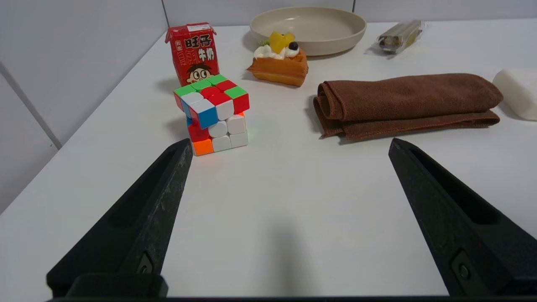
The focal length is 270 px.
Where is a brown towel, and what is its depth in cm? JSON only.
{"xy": [392, 106], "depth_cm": 27.8}
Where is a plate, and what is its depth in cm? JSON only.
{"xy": [327, 28], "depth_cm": 55.0}
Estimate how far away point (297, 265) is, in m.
0.19
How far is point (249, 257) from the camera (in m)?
0.20
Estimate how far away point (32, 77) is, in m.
0.27
